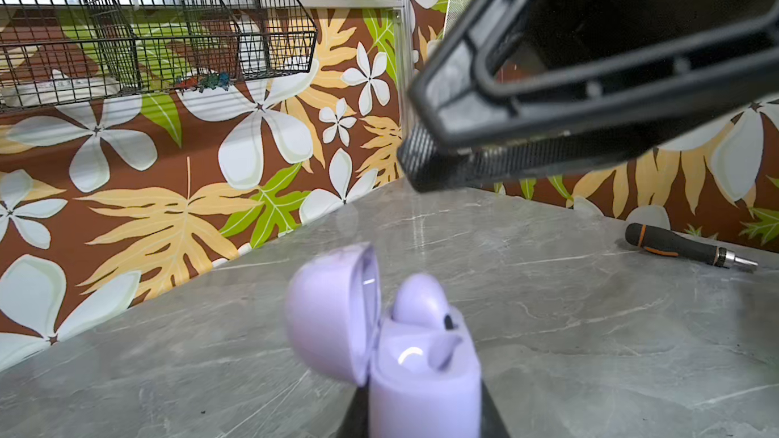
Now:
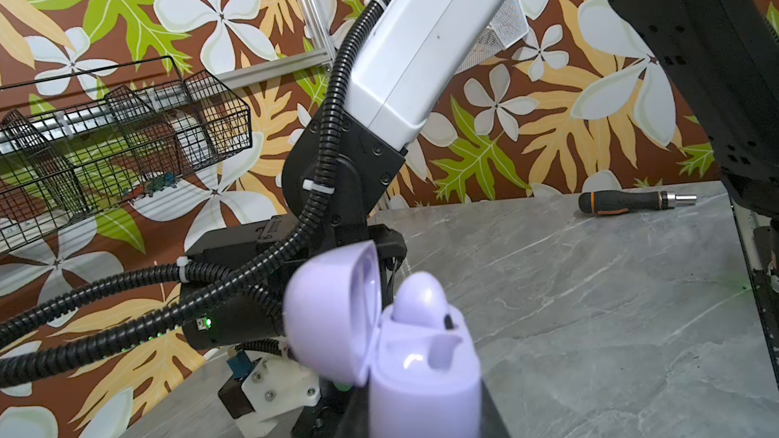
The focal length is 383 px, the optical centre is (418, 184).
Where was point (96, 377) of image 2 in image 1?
[110, 251]
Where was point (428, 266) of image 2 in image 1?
[451, 246]
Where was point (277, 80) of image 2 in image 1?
[345, 12]
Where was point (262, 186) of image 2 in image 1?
[306, 115]
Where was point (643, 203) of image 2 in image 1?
[696, 253]
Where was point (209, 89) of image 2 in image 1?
[280, 0]
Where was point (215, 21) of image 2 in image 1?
out of view
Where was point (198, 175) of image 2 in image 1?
[248, 84]
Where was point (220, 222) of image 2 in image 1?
[257, 139]
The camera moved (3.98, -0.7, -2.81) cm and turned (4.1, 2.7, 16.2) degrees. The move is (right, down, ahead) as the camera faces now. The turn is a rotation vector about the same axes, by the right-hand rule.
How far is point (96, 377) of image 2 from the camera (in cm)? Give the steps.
In image 1: (110, 251)
Lens distortion: small, but non-square pixels can throw off triangulation
Depth by eye ≈ 54.0 cm
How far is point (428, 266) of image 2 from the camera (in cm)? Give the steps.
In image 1: (451, 246)
Lens distortion: small
With the camera's turn undone = (451, 246) rotated by (-4.1, -2.7, -16.2) degrees = (453, 265)
Parallax in x = 453 - 428 = 25 px
Pixels from centre = 453 - 418 = 35 px
Depth = (focal length * move right - pixels from centre * move ahead) / parallax = (383 * 3.98 - 35 * (-2.81)) / 25 = (1524.34 - (-98.35)) / 25 = 1622.69 / 25 = 64.9 cm
